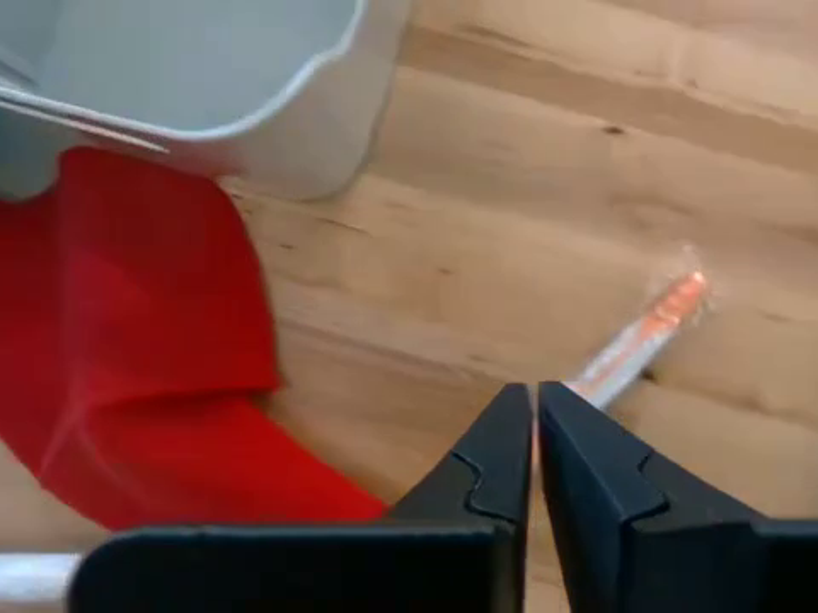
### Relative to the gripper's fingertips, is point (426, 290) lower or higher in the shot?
higher

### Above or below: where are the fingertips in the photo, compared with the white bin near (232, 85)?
below

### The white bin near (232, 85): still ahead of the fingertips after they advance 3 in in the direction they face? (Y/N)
Y

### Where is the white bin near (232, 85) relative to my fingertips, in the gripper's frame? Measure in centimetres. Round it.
10 cm to the left; 6 cm up; 12 cm forward

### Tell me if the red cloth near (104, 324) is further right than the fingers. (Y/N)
N

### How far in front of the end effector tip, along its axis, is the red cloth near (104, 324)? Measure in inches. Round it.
2 in

